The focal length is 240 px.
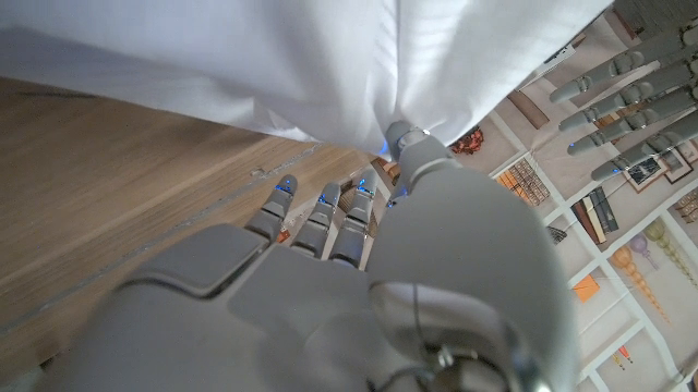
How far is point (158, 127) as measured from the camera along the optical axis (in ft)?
0.471

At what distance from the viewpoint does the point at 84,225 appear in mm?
182

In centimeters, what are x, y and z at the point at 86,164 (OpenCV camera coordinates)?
(-15.1, -2.1, 13.7)

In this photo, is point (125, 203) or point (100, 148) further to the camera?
point (125, 203)

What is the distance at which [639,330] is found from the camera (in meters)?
0.574

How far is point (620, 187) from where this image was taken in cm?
61.6

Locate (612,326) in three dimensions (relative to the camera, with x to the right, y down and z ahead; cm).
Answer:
(61.1, 26.5, 57.2)

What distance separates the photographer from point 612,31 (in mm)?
685

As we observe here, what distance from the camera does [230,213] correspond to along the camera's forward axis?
34.6 centimetres

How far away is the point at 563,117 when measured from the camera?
2.106 feet

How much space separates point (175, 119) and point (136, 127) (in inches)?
0.74

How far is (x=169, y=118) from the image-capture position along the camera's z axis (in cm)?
14.1

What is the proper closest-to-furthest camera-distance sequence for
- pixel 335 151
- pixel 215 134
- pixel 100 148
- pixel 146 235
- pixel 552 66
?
pixel 100 148 < pixel 215 134 < pixel 146 235 < pixel 335 151 < pixel 552 66

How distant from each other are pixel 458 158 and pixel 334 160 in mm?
363

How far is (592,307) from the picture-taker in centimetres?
57.4

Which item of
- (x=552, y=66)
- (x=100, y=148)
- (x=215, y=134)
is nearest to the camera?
(x=100, y=148)

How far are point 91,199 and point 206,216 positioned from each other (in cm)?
13.9

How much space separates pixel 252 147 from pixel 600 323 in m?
0.819

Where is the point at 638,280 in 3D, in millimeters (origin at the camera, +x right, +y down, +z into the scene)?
(691, 170, 587)

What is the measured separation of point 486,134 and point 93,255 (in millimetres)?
742

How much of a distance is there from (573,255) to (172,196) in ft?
2.607

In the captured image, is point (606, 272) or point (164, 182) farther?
point (606, 272)

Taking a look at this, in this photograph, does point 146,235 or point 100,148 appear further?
point 146,235
